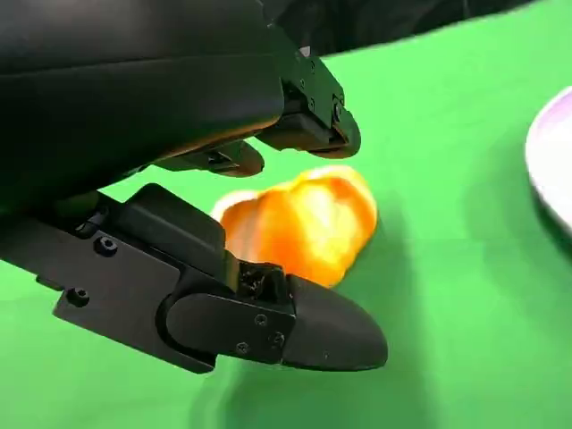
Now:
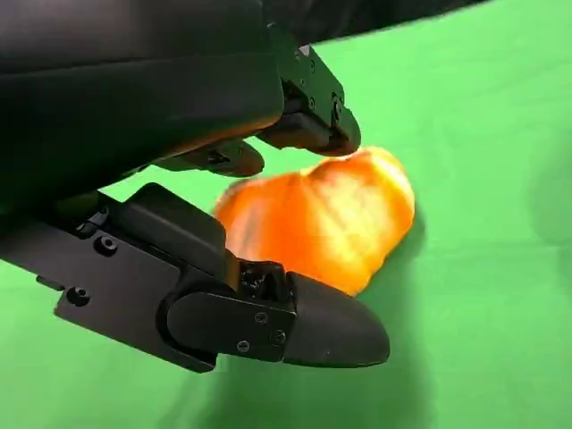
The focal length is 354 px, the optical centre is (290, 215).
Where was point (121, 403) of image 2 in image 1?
[138, 390]
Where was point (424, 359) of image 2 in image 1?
[388, 333]
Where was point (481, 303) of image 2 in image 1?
[428, 288]
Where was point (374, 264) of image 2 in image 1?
[347, 263]
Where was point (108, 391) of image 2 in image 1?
[125, 382]
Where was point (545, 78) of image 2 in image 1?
[477, 104]
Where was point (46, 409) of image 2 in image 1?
[67, 402]
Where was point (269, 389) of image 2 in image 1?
[267, 366]
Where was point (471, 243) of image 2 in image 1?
[421, 242]
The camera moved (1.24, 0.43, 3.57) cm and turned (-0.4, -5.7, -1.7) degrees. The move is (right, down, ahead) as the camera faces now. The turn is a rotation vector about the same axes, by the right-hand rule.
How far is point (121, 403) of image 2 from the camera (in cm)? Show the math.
Match in image 1: (138, 390)
Lens distortion: small
Without the rotation = (138, 390) rotated by (0.4, 5.7, 1.7) degrees = (174, 377)
Shift in x = 174 − 121 = 53 px
Pixels from centre = 174 − 290 = -116 px
Depth = (focal length × move right − pixels from centre × move ahead) / shift = (354 × 1.24 − (-116) × 3.57) / 53 = (438.96 − (-414.12)) / 53 = 853.08 / 53 = 16.1 cm
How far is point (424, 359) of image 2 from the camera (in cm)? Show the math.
Match in image 1: (388, 333)
Lens distortion: small
Without the rotation = (388, 333) rotated by (0.4, 5.7, 1.7) degrees = (423, 338)
Shift in y = 338 − 359 = -21 px
Pixels from centre = 338 − 215 = 123 px
Depth = (focal length × move down − pixels from centre × move ahead) / shift = (354 × 0.43 − 123 × 3.57) / (-21) = (152.22 − 439.11) / (-21) = -286.89 / (-21) = 13.7 cm
